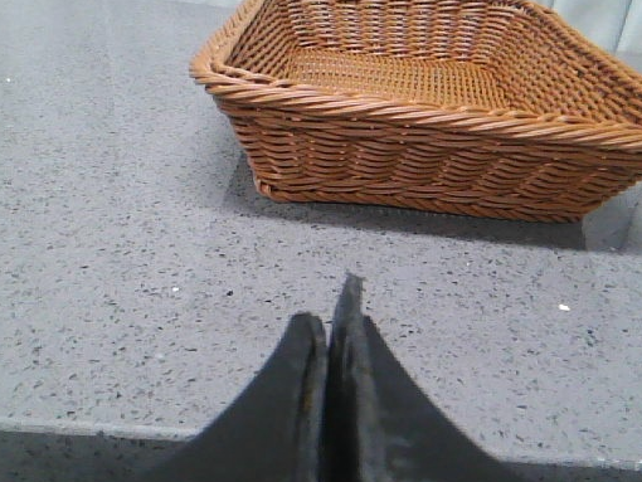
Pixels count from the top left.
How far away from the viewer does the brown basket at column 437, row 134 sit? Give it in mm. Number only.
=> 261
How far away from the viewer does the spot at column 228, row 134 sit? Give it in mm. Number only.
=> 387
How far away from the viewer does the spot at column 81, row 140 sit? Give it in mm. Number only.
=> 356
How far away from the viewer does the spot at column 183, row 292 sit? Give it in mm. Number only.
=> 242
